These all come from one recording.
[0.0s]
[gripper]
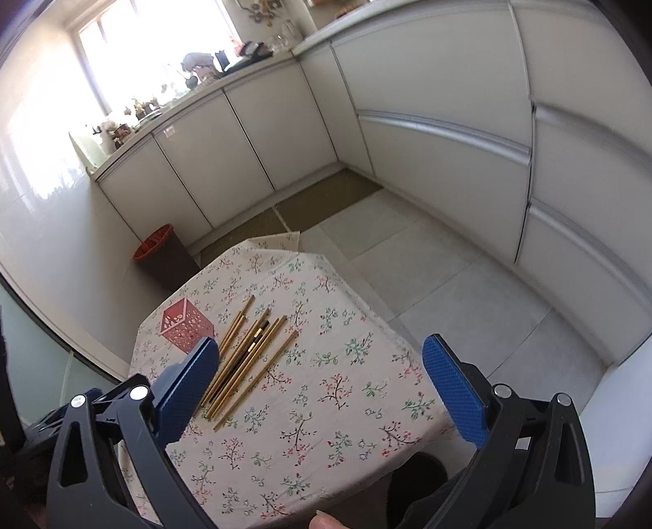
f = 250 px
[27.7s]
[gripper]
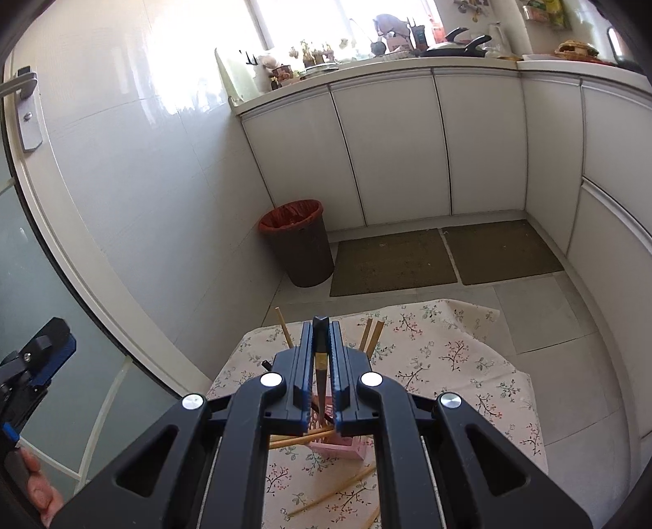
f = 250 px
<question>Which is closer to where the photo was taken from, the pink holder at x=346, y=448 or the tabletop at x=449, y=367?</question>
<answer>the pink holder</answer>
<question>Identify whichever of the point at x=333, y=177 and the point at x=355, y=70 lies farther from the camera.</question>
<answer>the point at x=333, y=177</answer>
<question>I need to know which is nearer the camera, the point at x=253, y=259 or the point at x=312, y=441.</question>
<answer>the point at x=312, y=441</answer>
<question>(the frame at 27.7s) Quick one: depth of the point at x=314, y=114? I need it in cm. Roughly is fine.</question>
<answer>87 centimeters</answer>
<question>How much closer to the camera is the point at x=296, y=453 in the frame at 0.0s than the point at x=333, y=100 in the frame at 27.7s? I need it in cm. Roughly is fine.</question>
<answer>54 centimeters</answer>
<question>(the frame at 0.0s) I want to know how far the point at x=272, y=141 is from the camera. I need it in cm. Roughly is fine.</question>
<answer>118 centimeters</answer>
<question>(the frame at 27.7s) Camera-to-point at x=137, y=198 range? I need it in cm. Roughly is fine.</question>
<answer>47 centimeters</answer>
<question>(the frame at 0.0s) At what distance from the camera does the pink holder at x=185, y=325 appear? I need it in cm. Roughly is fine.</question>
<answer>42 centimeters</answer>
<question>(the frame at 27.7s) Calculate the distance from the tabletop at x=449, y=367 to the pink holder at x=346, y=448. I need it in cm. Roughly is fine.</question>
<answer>23 centimeters</answer>
